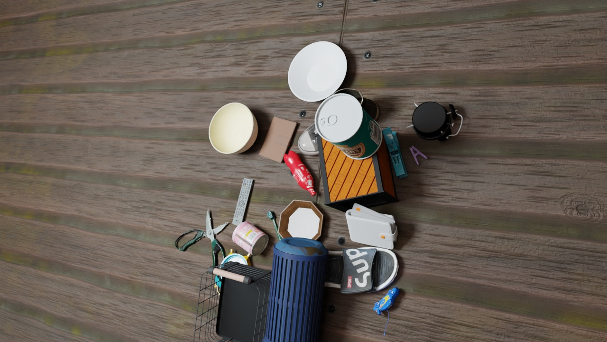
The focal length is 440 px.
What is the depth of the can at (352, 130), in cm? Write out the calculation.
Edge pixels: (322, 101), (374, 154)
Real span across the line of sight: about 15.5 cm
Apparent span = sqrt((374 - 322)^2 + (154 - 101)^2) = 74 px
Depth = focal length * real span / apparent span = 440 * 15.5 / 74 = 92.2 cm
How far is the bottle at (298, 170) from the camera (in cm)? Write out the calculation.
Edge pixels: (288, 151), (314, 195)
Real span across the line of sight: about 13.6 cm
Apparent span = sqrt((314 - 288)^2 + (195 - 151)^2) = 51 px
Depth = focal length * real span / apparent span = 440 * 13.6 / 51 = 117.3 cm
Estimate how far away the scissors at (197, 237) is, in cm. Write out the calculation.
Edge pixels: (184, 232), (225, 257)
Real span across the line of sight: about 13.8 cm
Apparent span = sqrt((225 - 184)^2 + (257 - 232)^2) = 48 px
Depth = focal length * real span / apparent span = 440 * 13.8 / 48 = 126.5 cm
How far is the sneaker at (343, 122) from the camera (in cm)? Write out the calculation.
Edge pixels: (320, 104), (379, 146)
Real span across the line of sight: about 18.6 cm
Apparent span = sqrt((379 - 320)^2 + (146 - 104)^2) = 72 px
Depth = focal length * real span / apparent span = 440 * 18.6 / 72 = 113.7 cm
